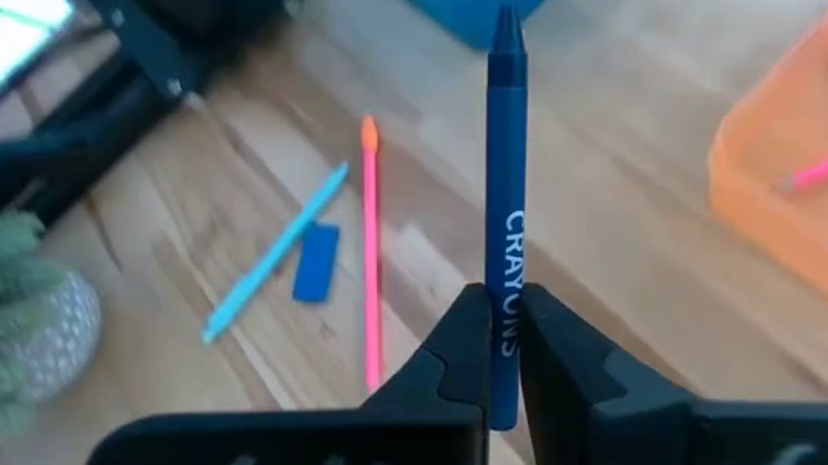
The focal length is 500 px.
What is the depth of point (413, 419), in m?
0.036
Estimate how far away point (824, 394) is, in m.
0.232
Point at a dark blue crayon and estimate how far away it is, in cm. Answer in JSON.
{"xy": [500, 174], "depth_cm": 9.4}
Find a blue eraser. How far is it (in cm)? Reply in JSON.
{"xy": [313, 264], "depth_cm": 31.7}
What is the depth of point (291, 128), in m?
0.361
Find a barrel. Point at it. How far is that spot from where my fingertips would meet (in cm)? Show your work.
Where the fingertips would meet: at (509, 306), depth ~ 10.9 cm
Barrel: at (500, 290), depth ~ 9.9 cm
Forward = object depth - fingertip depth = 9.9 - 10.9 = -1.0 cm
Right of the fingertips ~ -0.3 cm
Down from the fingertips ~ -0.5 cm
Distance = sqrt(forward**2 + right**2 + down**2) = sqrt((-1.0)**2 + (-0.3)**2 + (-0.5)**2) = 1.2 cm
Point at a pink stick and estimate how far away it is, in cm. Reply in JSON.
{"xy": [370, 251], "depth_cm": 31.0}
